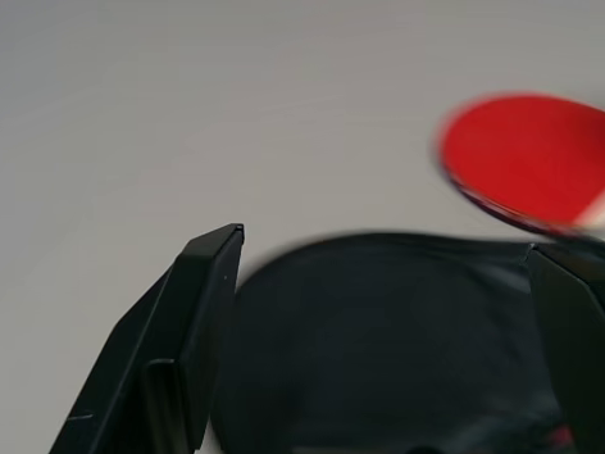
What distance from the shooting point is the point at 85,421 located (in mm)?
70

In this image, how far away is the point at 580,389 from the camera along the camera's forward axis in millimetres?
95

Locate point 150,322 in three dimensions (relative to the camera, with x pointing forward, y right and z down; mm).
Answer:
(88, -26, 16)

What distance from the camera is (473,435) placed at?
0.809 ft

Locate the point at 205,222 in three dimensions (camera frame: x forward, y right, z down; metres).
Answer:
(0.382, -0.071, -0.003)

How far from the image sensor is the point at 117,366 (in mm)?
80

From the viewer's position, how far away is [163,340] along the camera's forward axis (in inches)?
3.32

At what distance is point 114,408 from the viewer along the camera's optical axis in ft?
0.24

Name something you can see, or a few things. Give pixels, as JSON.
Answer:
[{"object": "paddle", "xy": [537, 162]}]

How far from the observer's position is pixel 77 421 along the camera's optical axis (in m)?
0.07

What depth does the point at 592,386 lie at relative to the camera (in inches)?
3.56
